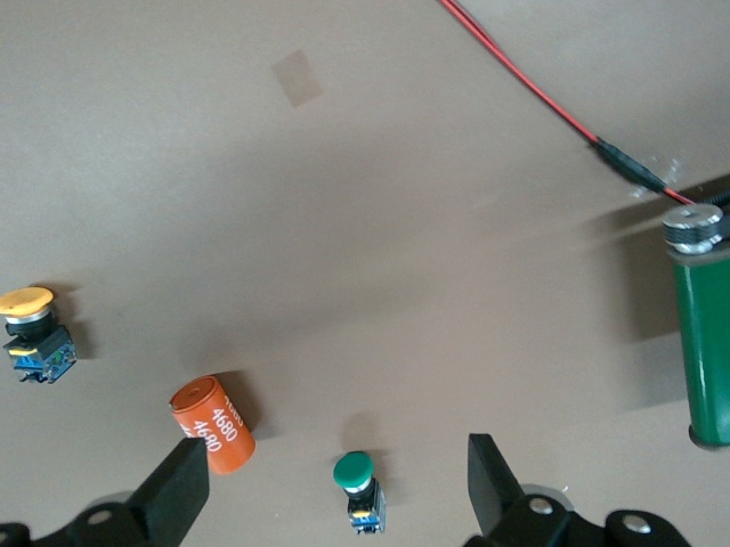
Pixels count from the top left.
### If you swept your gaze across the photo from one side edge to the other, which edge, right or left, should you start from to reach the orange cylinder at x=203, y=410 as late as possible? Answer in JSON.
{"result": "right"}

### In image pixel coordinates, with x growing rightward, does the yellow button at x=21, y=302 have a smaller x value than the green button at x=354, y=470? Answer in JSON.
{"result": "yes"}

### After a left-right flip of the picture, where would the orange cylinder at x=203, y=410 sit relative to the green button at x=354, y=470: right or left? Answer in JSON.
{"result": "right"}

